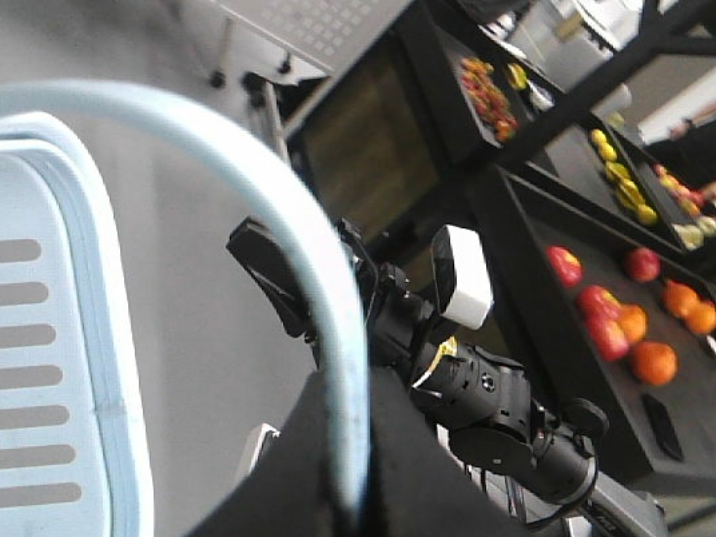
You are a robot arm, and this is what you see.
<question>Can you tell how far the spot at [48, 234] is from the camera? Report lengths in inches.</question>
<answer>around 9.8 inches</answer>
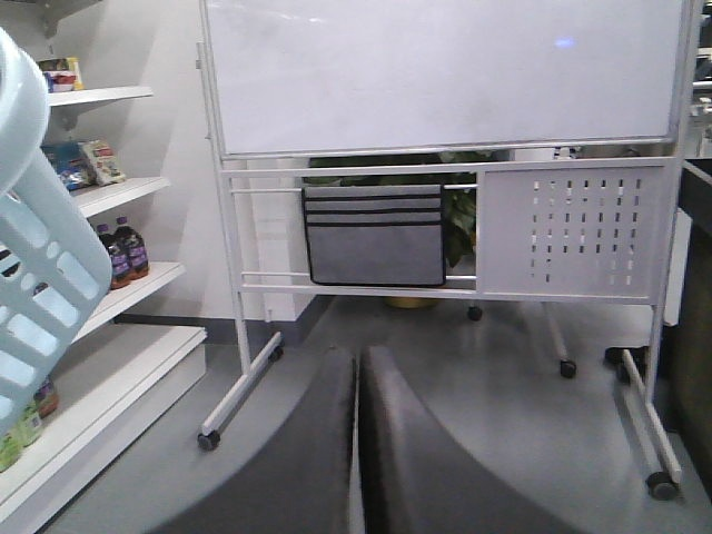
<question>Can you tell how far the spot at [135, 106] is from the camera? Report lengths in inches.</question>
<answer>around 77.1 inches</answer>
